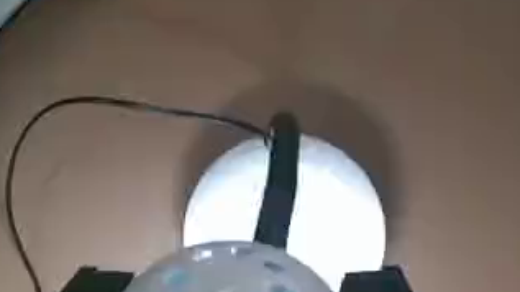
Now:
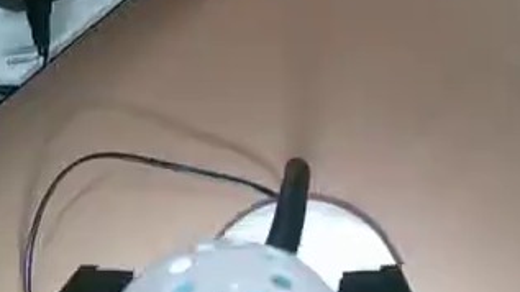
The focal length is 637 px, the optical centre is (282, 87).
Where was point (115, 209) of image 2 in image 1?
[60, 204]
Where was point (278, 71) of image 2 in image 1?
[191, 54]
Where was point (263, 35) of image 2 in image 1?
[172, 22]
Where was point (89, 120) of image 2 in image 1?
[17, 124]
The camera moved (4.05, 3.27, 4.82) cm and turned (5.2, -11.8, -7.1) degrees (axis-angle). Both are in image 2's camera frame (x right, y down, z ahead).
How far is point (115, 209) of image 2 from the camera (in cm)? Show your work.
Same point in image 1: (60, 204)
Lens distortion: small
Without the rotation = (60, 204) rotated by (-5.2, 11.8, 7.1) degrees = (181, 238)
Shift in x = 181 − 115 = 66 px
Pixels from centre = 181 − 282 = -101 px
Depth = (focal length × move right − pixels from centre × move ahead) ÷ shift = (637 × 4.05 − (-101) × 4.82) ÷ 66 = (2579.85 − (-486.82)) ÷ 66 = 3066.67 ÷ 66 = 46.5 cm
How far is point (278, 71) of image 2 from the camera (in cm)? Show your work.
Same point in image 1: (191, 54)
Lens distortion: small
Without the rotation = (191, 54) rotated by (-5.2, 11.8, 7.1) degrees = (324, 109)
Shift in x = 324 − 278 = 46 px
Pixels from centre = 324 − 282 = 42 px
Depth = (focal length × move right − pixels from centre × move ahead) ÷ shift = (637 × 4.05 − 42 × 4.82) ÷ 46 = (2579.85 − 202.44) ÷ 46 = 2377.41 ÷ 46 = 51.7 cm
